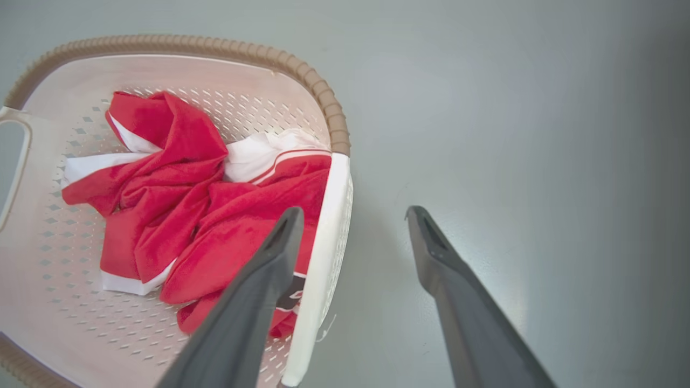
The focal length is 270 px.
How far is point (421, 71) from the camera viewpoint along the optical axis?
295mm

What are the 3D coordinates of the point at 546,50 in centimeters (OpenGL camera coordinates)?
(21.4, 14.9, -27.0)

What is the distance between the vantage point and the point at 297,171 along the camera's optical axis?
235mm

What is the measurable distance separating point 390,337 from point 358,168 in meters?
0.171

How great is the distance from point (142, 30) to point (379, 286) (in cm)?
52.6

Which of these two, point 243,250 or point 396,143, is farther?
point 396,143

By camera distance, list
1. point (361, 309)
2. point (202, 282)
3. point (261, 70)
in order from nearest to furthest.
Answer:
point (261, 70), point (202, 282), point (361, 309)

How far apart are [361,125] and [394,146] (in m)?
0.044

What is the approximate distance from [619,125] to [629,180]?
54mm

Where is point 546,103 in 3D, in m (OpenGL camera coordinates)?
(0.205, 0.090, -0.260)

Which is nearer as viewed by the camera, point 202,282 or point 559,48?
point 202,282

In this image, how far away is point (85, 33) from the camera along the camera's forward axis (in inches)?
17.68

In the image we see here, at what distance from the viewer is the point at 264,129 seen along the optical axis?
0.254 metres

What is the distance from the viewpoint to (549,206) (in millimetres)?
242

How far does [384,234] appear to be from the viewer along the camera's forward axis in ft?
0.877

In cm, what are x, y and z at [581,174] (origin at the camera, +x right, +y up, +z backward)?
(22.3, 1.7, -24.1)

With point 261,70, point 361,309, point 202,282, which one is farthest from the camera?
point 361,309

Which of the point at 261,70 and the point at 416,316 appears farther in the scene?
the point at 416,316

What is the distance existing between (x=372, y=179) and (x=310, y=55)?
18.2cm

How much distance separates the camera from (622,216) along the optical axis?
0.743ft

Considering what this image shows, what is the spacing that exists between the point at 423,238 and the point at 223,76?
194 mm

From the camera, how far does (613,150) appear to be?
9.39 inches

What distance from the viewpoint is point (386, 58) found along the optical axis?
1.009 feet
